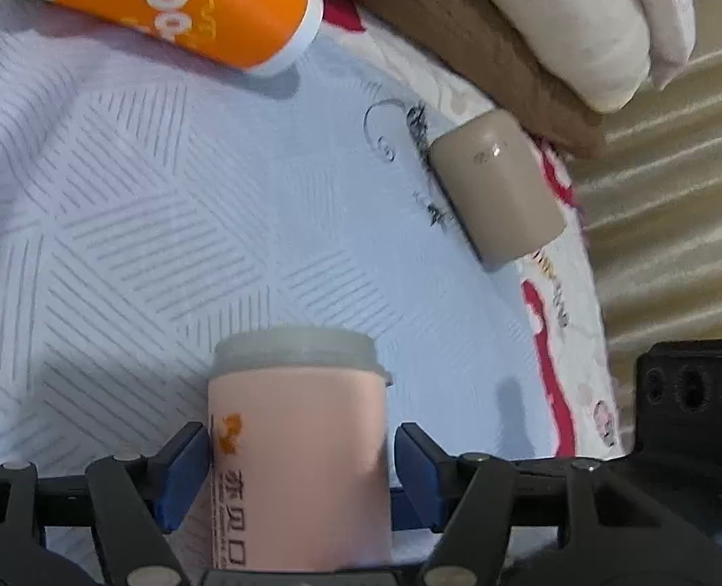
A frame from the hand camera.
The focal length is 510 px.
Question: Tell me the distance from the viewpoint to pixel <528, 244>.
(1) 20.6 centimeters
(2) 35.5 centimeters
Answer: (2)

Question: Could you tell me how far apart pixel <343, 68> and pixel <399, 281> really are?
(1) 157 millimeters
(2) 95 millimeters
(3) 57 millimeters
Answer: (1)

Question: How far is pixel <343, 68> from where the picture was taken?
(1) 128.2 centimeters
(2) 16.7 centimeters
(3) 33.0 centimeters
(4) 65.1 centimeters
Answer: (3)

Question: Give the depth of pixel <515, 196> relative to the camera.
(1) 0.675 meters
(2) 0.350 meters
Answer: (2)

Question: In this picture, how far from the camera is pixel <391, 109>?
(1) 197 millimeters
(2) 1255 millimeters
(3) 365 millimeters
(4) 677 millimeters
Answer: (3)

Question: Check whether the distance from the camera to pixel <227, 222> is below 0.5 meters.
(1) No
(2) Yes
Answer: (2)

